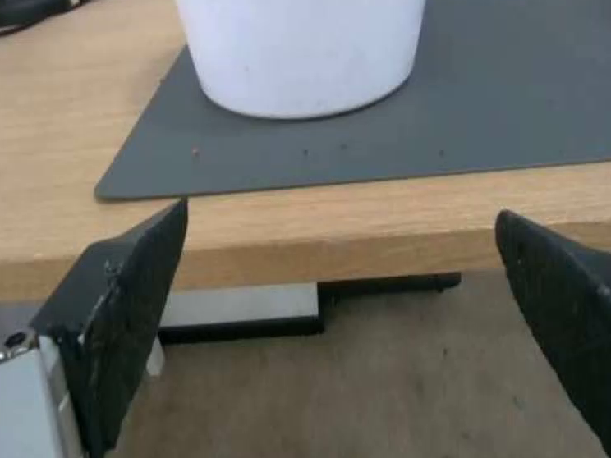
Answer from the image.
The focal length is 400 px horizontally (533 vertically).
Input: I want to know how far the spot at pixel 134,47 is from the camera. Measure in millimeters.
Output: The camera is 482 millimeters from the spot at pixel 134,47.
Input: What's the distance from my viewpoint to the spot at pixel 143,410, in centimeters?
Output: About 108 centimeters from the camera.
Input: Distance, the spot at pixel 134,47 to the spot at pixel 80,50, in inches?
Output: Just about 3 inches.
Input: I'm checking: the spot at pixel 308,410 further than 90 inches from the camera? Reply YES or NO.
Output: NO
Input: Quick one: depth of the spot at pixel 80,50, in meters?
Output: Its depth is about 0.49 meters.
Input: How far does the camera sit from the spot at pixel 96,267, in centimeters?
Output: That's 9 centimeters.
